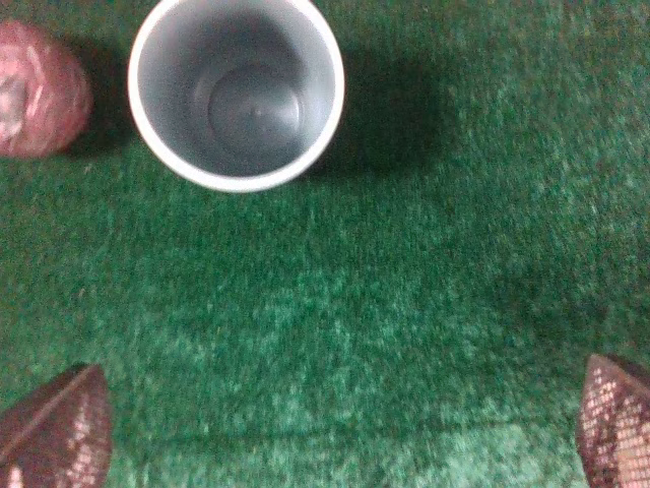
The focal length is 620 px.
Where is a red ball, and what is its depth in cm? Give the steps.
Location: (36, 90)
Edges: (46, 34), (46, 155)
Apparent size = 155 − 34 = 121 px
True size ≈ 5.1 cm
Distance = focal length × true size / apparent size = 620 × 5.1 / 121 = 26.1 cm
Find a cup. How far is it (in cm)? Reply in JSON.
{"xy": [236, 92], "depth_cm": 31.0}
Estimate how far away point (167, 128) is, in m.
0.233
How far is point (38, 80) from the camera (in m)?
0.258
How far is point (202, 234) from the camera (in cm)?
32.3
